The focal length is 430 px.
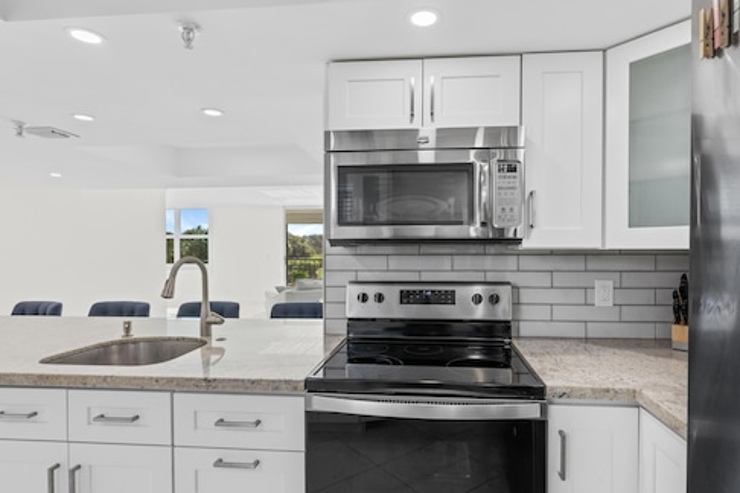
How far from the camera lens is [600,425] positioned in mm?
1207

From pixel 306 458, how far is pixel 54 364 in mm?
999

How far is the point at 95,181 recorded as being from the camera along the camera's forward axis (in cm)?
532

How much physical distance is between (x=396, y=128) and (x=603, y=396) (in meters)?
1.20

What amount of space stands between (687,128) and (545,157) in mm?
477

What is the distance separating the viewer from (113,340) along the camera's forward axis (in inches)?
79.6

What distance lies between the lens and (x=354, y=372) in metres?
1.40

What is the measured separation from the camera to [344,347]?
1759mm

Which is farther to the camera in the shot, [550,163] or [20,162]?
[20,162]

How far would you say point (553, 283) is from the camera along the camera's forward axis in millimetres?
1901

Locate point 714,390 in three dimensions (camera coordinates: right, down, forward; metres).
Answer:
(0.54, 0.22, 0.63)

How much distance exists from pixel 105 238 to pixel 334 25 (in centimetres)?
670

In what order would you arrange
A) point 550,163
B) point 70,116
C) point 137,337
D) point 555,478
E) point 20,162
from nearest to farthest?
1. point 555,478
2. point 550,163
3. point 137,337
4. point 70,116
5. point 20,162

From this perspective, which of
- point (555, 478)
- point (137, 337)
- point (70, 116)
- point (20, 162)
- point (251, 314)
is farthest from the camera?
point (251, 314)

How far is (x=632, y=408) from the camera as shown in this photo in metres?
1.20

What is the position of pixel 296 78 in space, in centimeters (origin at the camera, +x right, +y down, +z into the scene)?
(-34, -79, 205)

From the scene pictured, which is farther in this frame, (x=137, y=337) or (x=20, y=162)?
(x=20, y=162)

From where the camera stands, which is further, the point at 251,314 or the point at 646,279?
the point at 251,314

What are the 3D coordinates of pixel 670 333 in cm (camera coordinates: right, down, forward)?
(134, 39, 180)

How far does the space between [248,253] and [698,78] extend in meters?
9.51

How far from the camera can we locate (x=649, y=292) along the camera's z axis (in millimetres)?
1825

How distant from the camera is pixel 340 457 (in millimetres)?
1297

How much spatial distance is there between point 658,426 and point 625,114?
1104mm
